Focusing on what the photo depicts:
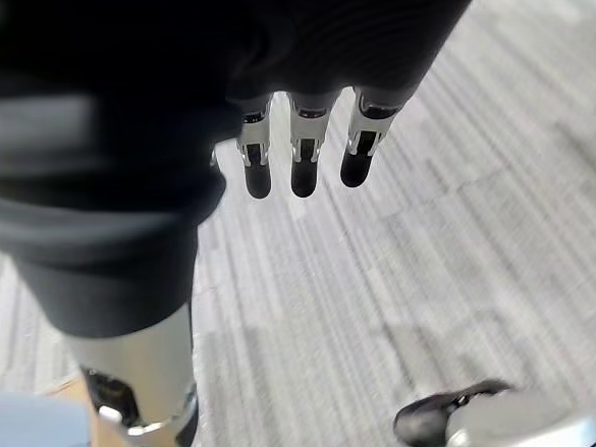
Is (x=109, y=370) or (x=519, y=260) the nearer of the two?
(x=109, y=370)

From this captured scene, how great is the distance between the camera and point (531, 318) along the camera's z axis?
48.9 centimetres

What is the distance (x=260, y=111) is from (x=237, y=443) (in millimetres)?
591

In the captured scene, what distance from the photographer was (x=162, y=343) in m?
0.083

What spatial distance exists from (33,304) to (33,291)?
3.556 feet

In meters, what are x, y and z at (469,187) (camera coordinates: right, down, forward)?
(0.317, -0.065, 0.600)

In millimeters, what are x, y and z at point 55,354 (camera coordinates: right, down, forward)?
(-612, 331, 729)

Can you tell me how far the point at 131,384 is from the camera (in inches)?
3.28

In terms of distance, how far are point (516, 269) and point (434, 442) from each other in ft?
0.995

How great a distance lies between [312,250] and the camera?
0.642 meters

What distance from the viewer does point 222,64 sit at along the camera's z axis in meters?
0.055

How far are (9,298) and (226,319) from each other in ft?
2.642

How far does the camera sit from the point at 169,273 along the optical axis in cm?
7.4

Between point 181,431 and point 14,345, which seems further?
point 14,345

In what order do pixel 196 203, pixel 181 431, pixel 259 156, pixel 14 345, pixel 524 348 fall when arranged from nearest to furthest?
pixel 196 203
pixel 181 431
pixel 259 156
pixel 524 348
pixel 14 345

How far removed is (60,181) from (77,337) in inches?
1.68

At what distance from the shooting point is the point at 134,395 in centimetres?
8.6

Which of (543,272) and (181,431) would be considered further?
(543,272)

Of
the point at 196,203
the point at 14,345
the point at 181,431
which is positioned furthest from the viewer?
the point at 14,345

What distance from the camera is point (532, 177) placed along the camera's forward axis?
574mm

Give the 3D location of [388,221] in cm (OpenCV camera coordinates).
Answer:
(17.7, -0.3, 62.0)

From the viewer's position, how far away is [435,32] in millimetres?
72

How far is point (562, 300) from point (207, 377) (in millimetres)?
621
